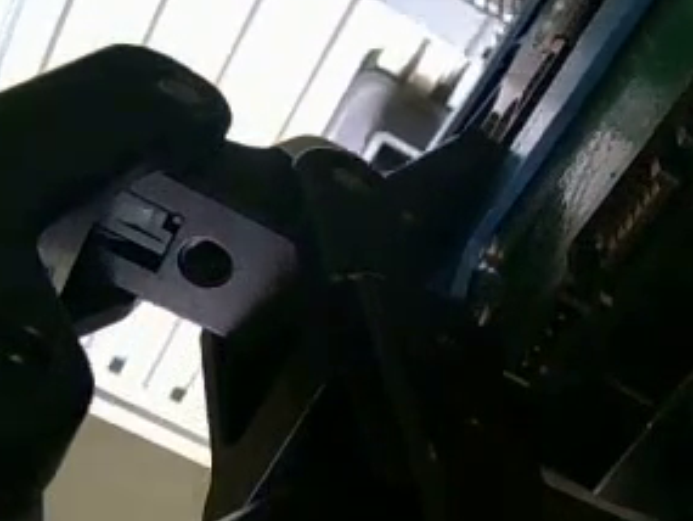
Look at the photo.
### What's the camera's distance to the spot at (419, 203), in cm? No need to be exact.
That's 12 cm.

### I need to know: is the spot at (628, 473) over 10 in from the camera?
no

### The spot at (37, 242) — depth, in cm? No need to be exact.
8 cm or so.

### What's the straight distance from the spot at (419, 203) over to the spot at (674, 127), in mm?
I get 39 mm.

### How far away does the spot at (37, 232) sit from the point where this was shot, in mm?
83 mm.

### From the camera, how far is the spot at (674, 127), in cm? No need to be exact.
It's roughly 9 cm from the lens.

